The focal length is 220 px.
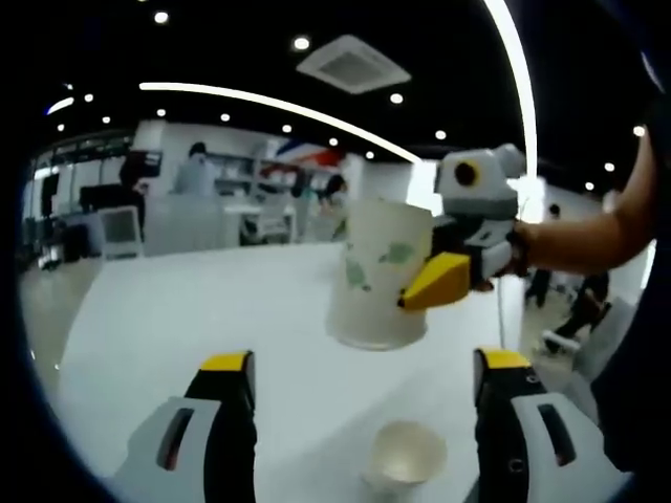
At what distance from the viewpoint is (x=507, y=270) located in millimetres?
195

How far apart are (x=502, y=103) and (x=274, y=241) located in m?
3.85

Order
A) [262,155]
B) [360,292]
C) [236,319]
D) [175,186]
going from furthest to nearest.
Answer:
[262,155] > [175,186] > [236,319] > [360,292]

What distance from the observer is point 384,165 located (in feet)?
20.49

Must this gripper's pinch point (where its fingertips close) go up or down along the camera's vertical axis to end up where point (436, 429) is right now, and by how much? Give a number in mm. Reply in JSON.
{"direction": "down", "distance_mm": 219}

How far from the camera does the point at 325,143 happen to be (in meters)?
5.66

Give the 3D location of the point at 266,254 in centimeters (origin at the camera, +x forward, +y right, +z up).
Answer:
(101.7, -44.6, 1.7)

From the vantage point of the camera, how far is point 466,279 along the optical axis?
0.12m

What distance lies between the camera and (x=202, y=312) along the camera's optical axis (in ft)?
1.47

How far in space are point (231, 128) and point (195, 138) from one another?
0.88 m

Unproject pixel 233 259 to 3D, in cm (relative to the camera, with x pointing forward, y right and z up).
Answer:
(86.2, -54.7, -0.7)

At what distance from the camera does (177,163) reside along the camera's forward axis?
3.14m

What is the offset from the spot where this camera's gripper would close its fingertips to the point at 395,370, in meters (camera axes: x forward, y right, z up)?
(0.276, 0.076, -0.174)

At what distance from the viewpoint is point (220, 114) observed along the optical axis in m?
3.46

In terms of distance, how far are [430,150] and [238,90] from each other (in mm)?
4494

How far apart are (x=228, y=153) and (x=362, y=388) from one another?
5.26m

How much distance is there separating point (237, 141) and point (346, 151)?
322.7cm

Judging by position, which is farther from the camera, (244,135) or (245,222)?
(244,135)

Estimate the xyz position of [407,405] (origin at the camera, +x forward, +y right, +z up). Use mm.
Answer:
(312, 82, -249)

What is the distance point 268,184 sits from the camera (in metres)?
4.82

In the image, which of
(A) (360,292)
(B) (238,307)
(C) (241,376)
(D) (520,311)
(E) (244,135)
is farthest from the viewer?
(E) (244,135)

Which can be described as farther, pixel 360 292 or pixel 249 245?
pixel 249 245

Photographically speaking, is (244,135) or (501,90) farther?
(244,135)

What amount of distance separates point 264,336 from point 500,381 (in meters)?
0.46

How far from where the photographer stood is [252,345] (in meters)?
0.40

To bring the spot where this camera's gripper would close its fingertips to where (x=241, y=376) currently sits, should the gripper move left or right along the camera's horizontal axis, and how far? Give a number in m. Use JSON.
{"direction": "left", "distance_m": 0.048}

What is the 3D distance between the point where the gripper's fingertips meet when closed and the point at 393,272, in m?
0.05
